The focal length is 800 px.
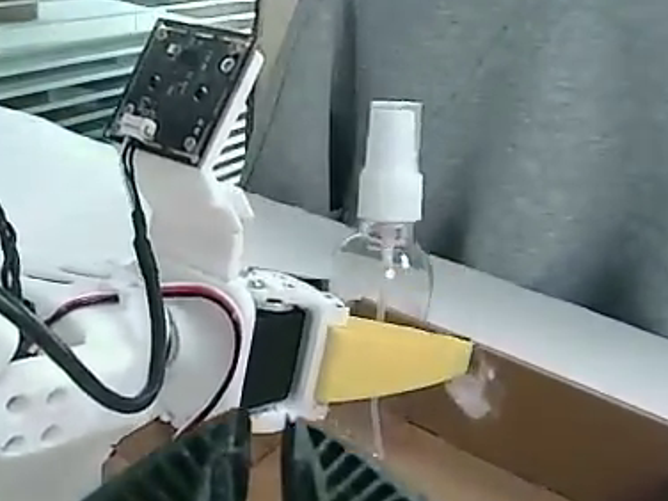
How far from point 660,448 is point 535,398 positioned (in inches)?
1.86

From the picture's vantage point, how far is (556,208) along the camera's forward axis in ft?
1.60

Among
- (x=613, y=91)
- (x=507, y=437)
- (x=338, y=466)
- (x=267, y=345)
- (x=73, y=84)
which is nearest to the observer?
(x=338, y=466)

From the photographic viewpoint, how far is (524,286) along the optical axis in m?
0.51

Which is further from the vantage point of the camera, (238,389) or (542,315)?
(542,315)

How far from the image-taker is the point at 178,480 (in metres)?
0.11

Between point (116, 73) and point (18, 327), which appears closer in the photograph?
point (18, 327)

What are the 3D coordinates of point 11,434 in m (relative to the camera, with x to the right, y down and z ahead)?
(-0.074, 0.042, 0.180)

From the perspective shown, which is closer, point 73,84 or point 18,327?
point 18,327

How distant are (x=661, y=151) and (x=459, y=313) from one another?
0.14 metres

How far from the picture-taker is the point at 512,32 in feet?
1.55

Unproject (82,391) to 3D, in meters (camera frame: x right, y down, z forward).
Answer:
(-0.062, 0.035, 0.193)

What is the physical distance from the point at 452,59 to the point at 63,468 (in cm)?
33.2

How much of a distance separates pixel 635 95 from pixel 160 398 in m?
0.32

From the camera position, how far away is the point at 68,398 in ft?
0.63

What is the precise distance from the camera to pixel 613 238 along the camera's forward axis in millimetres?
475

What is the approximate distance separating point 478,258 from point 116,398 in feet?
1.22

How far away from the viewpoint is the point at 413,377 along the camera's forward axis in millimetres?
278

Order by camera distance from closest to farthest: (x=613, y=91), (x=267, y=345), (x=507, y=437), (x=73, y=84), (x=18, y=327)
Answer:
1. (x=18, y=327)
2. (x=267, y=345)
3. (x=507, y=437)
4. (x=613, y=91)
5. (x=73, y=84)

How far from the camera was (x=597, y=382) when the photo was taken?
0.42 m

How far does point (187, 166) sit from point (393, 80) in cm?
34.2

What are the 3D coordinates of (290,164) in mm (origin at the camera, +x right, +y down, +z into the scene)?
(-33, -65, 608)

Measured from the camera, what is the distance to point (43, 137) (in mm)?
664
